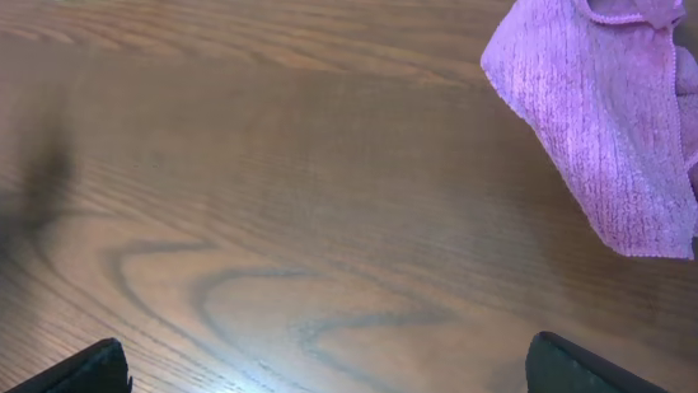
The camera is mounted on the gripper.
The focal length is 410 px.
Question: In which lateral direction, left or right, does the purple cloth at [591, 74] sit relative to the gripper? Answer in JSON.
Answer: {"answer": "right"}

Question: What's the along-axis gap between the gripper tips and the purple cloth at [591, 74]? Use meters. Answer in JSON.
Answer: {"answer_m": 0.19}

